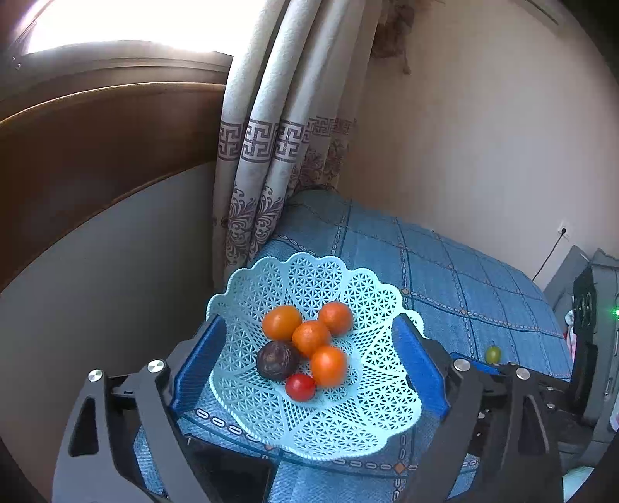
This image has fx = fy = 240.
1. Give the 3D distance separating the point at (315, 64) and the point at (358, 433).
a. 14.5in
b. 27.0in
a.
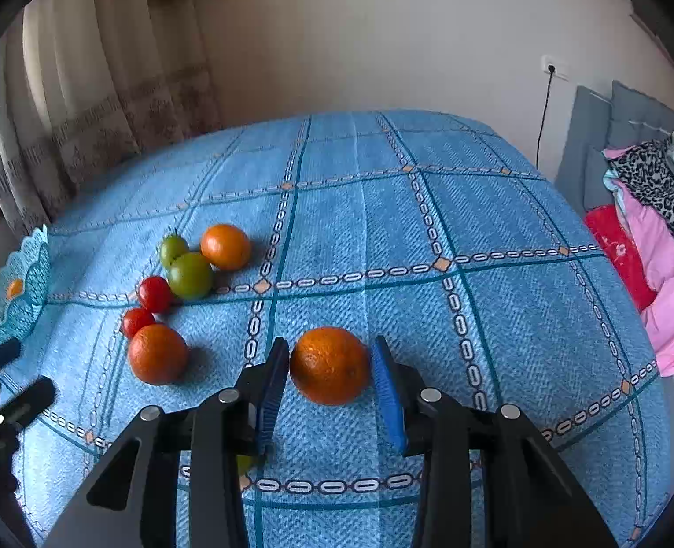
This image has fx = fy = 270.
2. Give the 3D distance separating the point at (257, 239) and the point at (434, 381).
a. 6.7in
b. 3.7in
a.
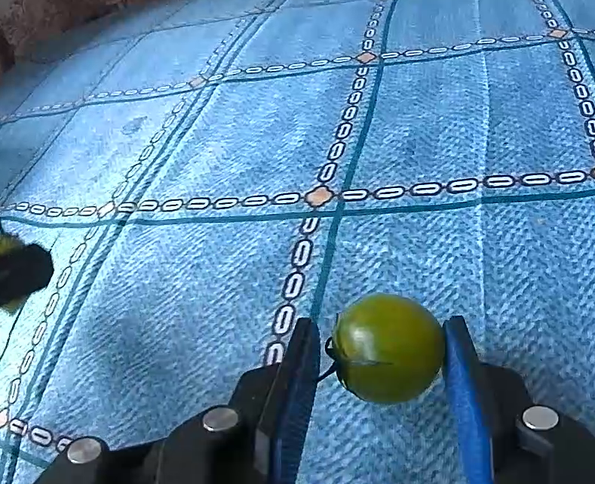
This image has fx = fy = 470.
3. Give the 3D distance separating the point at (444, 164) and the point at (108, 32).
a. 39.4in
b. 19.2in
b.
